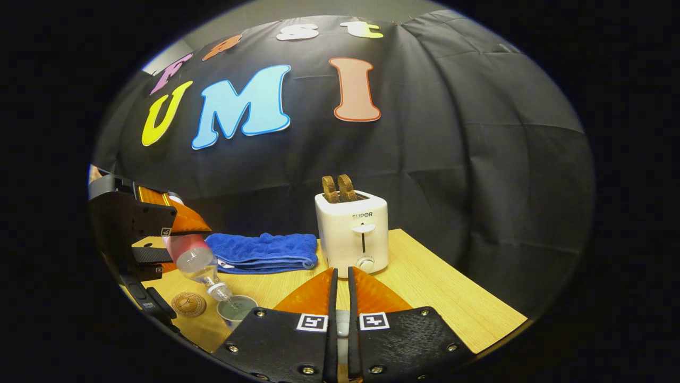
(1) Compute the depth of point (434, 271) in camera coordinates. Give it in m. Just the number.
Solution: 0.271
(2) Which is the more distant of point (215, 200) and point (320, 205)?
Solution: point (215, 200)
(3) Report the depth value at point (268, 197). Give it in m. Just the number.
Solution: 0.479
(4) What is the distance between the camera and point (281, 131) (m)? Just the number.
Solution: 0.449
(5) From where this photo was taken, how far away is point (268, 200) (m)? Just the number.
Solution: 0.481
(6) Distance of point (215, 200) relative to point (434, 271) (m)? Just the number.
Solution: 0.629
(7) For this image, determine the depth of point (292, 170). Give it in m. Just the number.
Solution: 0.480
